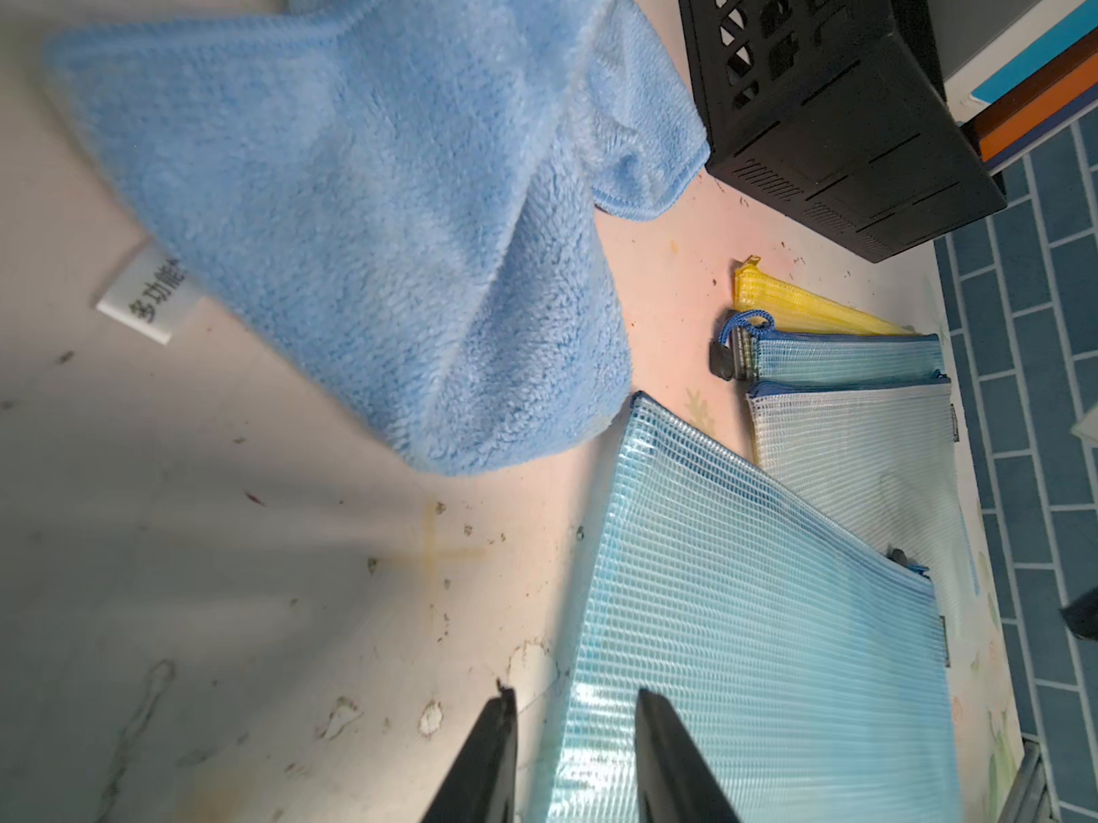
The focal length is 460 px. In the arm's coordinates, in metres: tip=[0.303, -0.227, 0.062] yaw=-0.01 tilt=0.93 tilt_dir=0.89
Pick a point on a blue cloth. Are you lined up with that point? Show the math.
Blue cloth: pixel (368, 158)
Where the gripper would land if lowered straight down: (469, 658)
Offset right in the image ≈ -0.044 m
Offset up in the image ≈ 0.114 m
Image right, in the arm's axes = (cos(yaw), sin(yaw)) = (cos(-0.01), sin(-0.01)) = (1.000, -0.010)
Image up, in the arm's axes = (-sin(yaw), cos(yaw)) = (0.010, 1.000)
Move = offset right · image right + offset up · image up = -0.044 · (1.000, -0.010) + 0.114 · (0.010, 1.000) = (-0.043, 0.114) m
Target = tip + move = (0.303, -0.227) + (-0.043, 0.114) = (0.260, -0.113) m
Distance to move = √((-0.043)² + 0.114²) = 0.122 m
Lined up (within 0.02 m)? 0.122 ≥ 0.02, so no
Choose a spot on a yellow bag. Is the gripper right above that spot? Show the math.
Yellow bag: pixel (808, 313)
Where the gripper would land if lowered straight down: (469, 658)
Offset right in the image ≈ 0.222 m
Offset up in the image ≈ 0.164 m
Image right, in the arm's axes = (cos(yaw), sin(yaw)) = (cos(-0.01), sin(-0.01)) = (1.000, -0.010)
Image up, in the arm's axes = (-sin(yaw), cos(yaw)) = (0.010, 1.000)
Move = offset right · image right + offset up · image up = 0.222 · (1.000, -0.010) + 0.164 · (0.010, 1.000) = (0.224, 0.162) m
Target = tip + move = (0.303, -0.227) + (0.224, 0.162) = (0.527, -0.065) m
Distance to move = √(0.224² + 0.162²) = 0.276 m
Lined up (within 0.02 m)? 0.276 ≥ 0.02, so no
